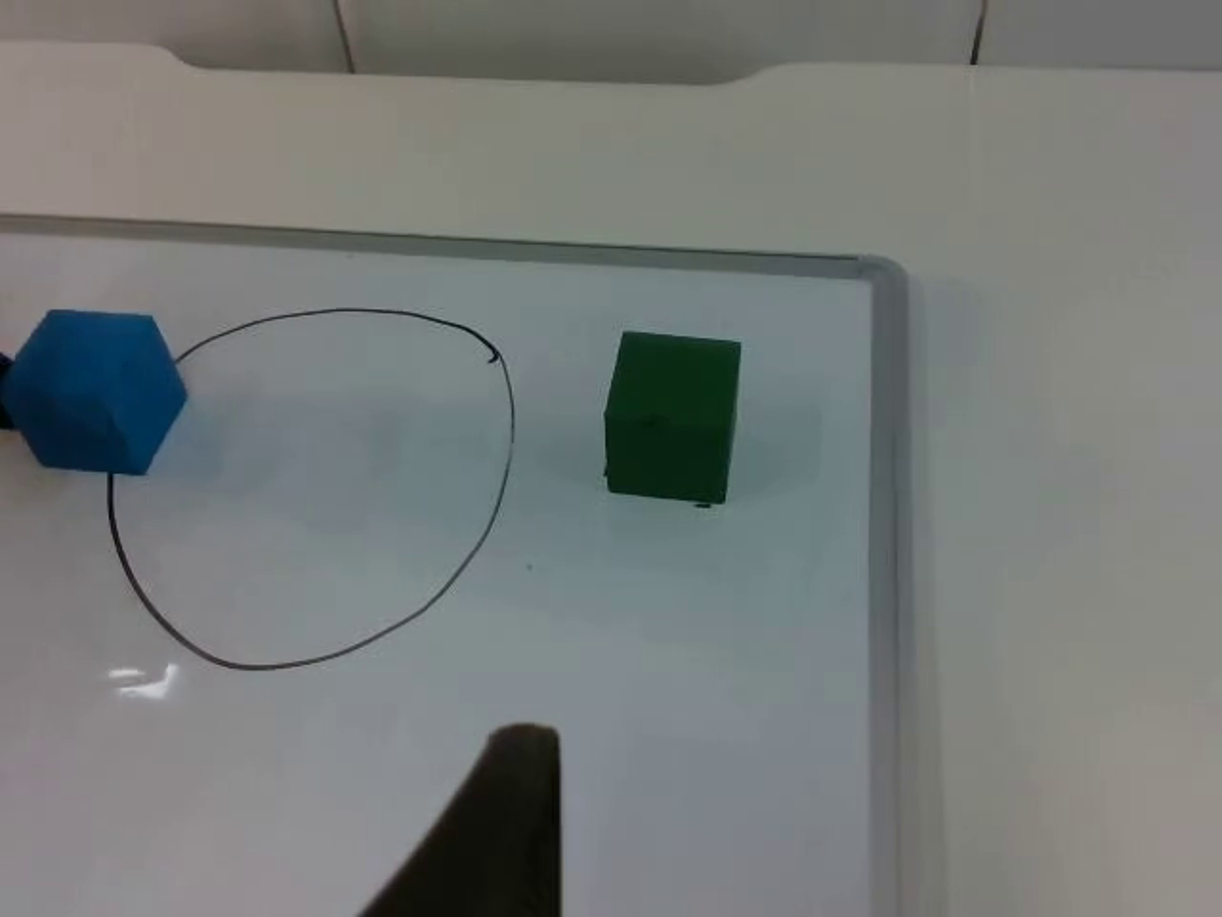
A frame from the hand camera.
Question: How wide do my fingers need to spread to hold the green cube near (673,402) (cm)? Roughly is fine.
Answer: 5

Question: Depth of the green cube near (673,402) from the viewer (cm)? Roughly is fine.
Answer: 45

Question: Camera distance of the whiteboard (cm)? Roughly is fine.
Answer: 43

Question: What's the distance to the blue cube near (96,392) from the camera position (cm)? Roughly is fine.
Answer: 47

